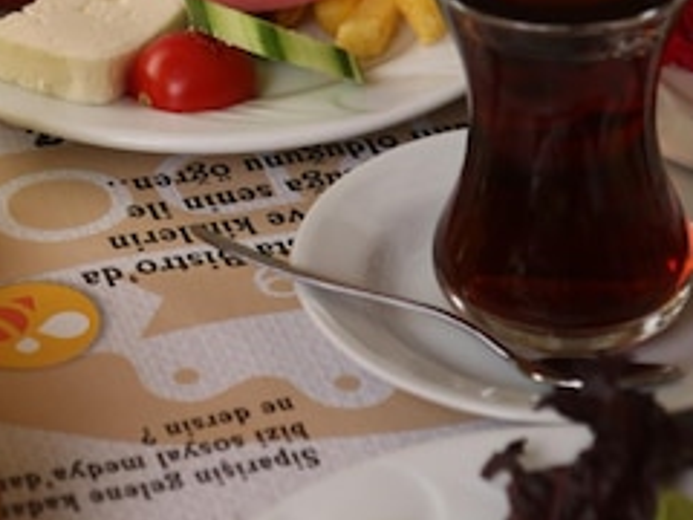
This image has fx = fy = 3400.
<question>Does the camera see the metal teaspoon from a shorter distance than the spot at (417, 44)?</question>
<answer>yes</answer>
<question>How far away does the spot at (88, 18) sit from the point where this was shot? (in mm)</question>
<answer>767 millimetres</answer>
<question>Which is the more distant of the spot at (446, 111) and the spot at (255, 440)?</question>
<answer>the spot at (446, 111)</answer>
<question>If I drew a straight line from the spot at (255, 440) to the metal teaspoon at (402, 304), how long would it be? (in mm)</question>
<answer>40 millimetres</answer>
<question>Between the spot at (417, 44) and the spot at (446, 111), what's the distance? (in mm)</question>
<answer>21 millimetres</answer>
